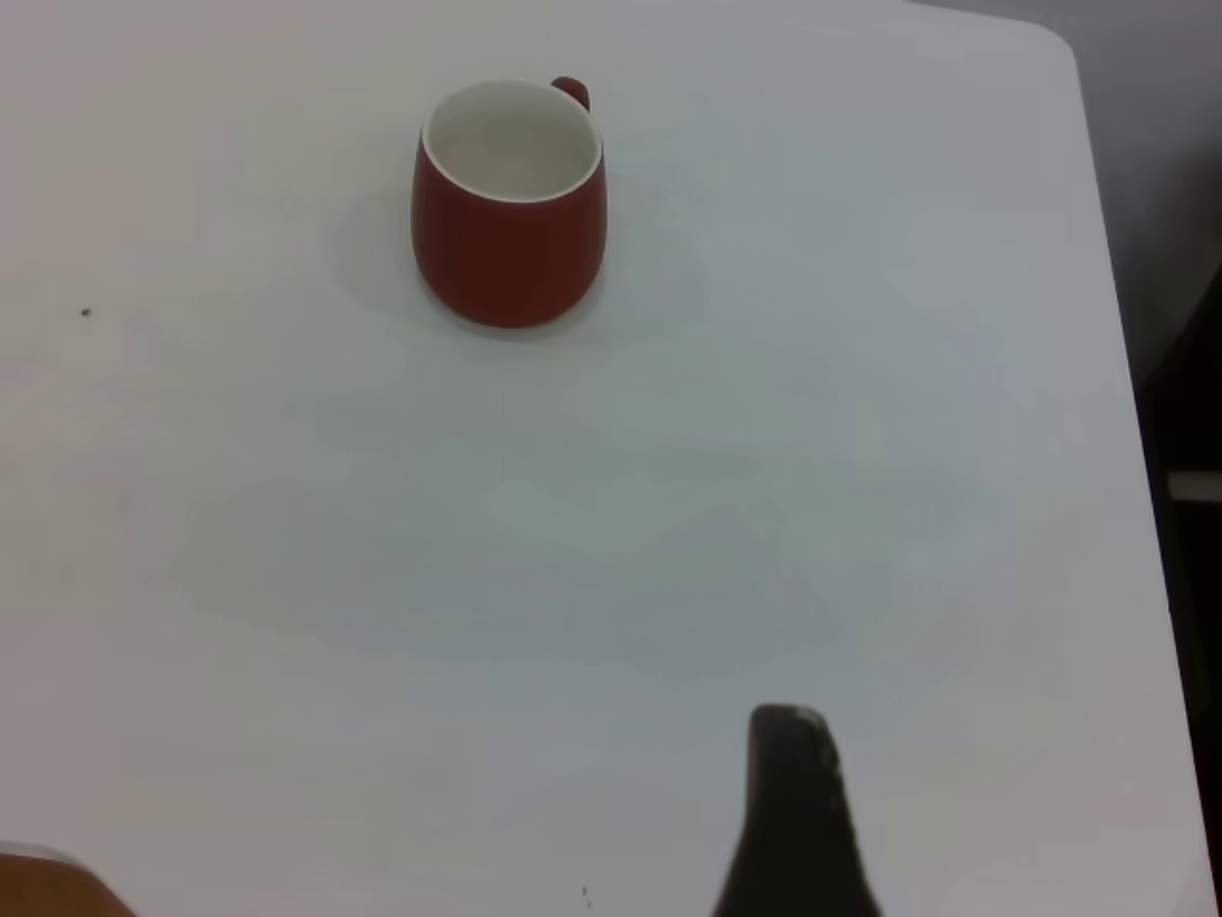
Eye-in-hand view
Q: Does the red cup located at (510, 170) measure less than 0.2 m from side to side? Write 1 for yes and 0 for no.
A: 1
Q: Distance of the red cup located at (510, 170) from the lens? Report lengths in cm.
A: 53.1 cm
